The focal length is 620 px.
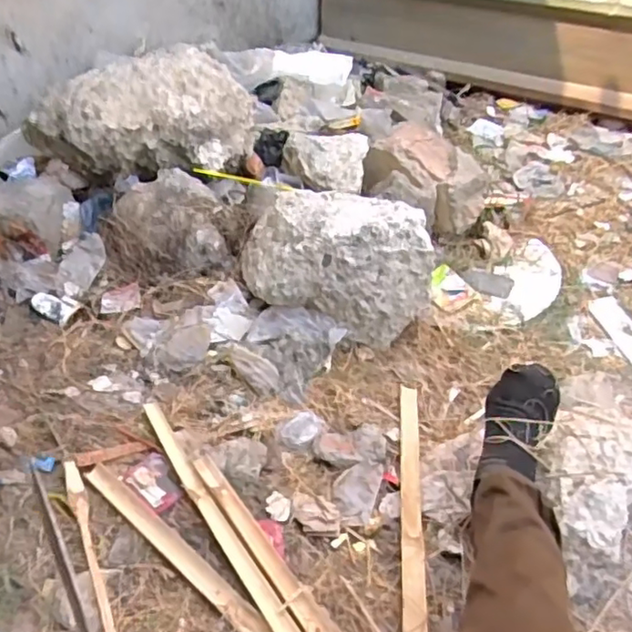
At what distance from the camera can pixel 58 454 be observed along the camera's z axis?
0.93m

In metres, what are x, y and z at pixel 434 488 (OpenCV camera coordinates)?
(0.176, 0.255, 0.917)

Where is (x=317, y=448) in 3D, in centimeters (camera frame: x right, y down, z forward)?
(0.2, 20.5, 96.0)

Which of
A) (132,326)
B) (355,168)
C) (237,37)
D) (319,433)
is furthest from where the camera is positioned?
(237,37)

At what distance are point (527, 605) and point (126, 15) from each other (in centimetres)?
150.7

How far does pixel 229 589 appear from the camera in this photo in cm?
78.9

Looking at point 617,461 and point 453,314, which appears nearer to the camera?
point 617,461

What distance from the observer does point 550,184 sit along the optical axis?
1.45 metres

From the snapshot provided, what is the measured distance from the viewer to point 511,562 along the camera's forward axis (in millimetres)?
682

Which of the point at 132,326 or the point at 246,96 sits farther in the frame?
the point at 246,96

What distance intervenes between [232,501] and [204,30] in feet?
4.44

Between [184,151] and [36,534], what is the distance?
77.5 centimetres

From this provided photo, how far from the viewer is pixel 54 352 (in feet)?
3.56

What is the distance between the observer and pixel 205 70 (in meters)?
1.29

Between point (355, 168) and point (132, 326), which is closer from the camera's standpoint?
point (132, 326)

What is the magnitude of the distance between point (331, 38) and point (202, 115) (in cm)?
93.2

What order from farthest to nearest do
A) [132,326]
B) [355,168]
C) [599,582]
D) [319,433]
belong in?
[355,168], [132,326], [319,433], [599,582]

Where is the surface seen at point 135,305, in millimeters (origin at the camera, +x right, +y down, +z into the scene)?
(-340, -20, 1167)

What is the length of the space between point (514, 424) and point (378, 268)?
339 mm

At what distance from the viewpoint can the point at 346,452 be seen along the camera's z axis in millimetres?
948

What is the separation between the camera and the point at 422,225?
3.431 ft

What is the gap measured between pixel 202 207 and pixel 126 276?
0.20m

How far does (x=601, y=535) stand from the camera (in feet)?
2.42
